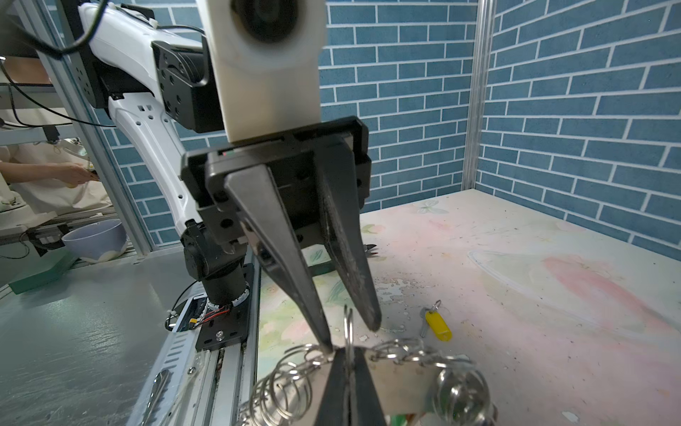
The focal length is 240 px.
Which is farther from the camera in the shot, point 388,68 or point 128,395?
point 388,68

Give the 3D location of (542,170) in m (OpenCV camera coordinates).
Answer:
(0.517, -0.131, 0.634)

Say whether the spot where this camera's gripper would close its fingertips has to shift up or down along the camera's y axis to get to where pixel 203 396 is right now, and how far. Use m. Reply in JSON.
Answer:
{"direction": "down", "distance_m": 0.146}

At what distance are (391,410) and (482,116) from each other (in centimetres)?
89.0

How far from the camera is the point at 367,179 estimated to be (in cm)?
14.2

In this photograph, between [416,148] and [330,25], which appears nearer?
[330,25]

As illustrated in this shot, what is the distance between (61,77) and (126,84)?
1.071 ft

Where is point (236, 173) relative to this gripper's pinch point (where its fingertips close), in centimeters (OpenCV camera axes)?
(-4.5, -7.0, 0.6)

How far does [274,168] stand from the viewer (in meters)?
0.108

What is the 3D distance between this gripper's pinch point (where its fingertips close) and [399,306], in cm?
31.3

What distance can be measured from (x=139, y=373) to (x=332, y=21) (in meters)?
0.750

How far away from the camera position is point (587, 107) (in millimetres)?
518

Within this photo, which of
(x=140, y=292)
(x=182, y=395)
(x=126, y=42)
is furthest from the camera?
(x=140, y=292)

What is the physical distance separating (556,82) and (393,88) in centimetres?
38.1

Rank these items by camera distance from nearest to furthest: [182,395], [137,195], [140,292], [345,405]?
[345,405], [182,395], [140,292], [137,195]

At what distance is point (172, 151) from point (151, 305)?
0.291 meters

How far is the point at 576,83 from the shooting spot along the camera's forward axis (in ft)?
1.733

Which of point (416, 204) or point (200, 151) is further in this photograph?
point (416, 204)

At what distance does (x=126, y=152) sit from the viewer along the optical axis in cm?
55.6

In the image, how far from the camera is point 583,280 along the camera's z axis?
39.6cm

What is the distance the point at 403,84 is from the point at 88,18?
25.57 inches

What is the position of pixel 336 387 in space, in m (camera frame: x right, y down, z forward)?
(-0.003, 0.047, 0.073)

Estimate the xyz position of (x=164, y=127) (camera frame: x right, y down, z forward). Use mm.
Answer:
(-254, -124, 333)

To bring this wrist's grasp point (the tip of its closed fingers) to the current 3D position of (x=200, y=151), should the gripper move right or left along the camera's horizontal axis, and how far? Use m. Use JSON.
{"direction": "left", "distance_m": 0.068}

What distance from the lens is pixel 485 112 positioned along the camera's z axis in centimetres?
76.0

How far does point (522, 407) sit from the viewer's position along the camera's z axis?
9.70 inches

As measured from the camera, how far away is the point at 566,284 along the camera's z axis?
0.391 meters
